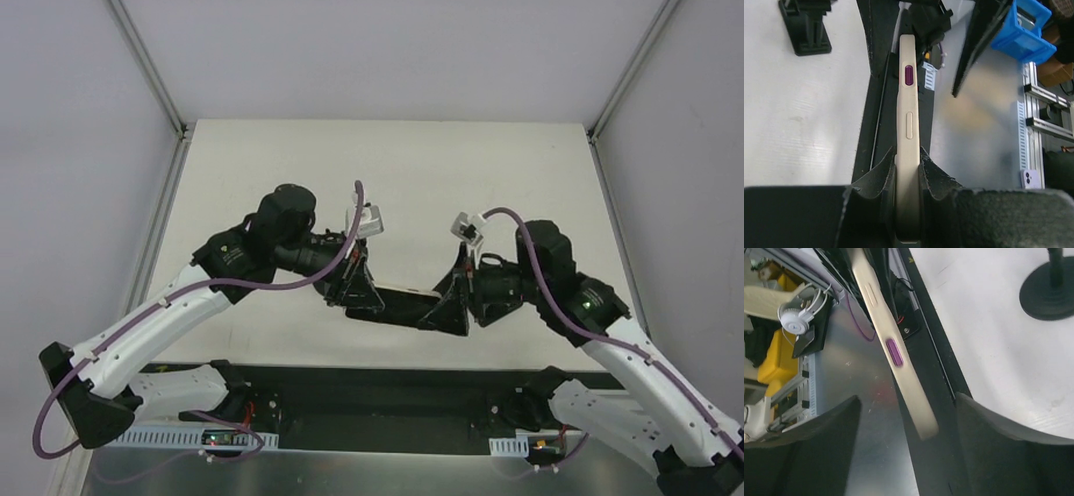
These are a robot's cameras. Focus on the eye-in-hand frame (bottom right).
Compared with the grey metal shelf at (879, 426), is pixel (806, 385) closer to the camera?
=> No.
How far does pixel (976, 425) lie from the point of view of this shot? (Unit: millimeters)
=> Roughly 103 millimeters.
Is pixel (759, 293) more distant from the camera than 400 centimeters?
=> No.
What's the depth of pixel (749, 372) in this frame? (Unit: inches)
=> Depth: 90.9 inches.
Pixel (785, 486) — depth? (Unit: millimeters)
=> Depth: 64 millimeters.
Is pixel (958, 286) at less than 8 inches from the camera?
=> No.
